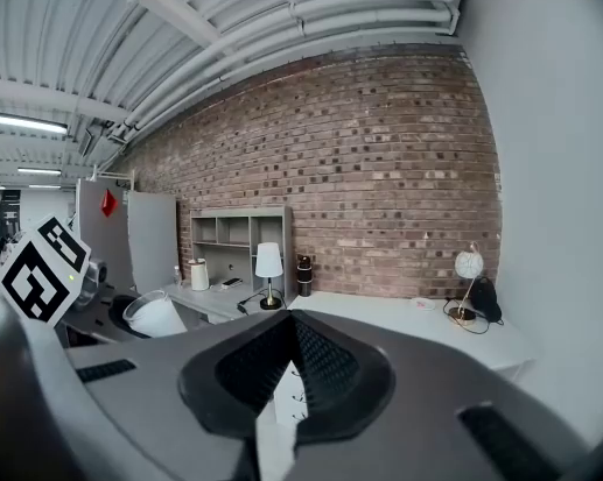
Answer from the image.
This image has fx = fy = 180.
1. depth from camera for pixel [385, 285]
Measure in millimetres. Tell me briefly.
The distance between the lens and pixel [385, 285] is 1042 millimetres.
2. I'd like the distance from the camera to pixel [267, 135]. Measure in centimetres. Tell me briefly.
The z-distance from the camera to pixel [267, 135] is 116.2 centimetres.
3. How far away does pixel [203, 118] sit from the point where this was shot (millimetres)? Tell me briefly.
From the lens, pixel [203, 118] is about 1357 millimetres away.
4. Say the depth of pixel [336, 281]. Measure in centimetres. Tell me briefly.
The range from the camera to pixel [336, 281] is 114.4 centimetres.
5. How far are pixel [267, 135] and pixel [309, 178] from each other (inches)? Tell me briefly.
Measured in 3D, the distance from pixel [267, 135] to pixel [309, 178] is 19.1 inches.
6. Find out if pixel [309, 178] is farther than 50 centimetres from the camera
yes
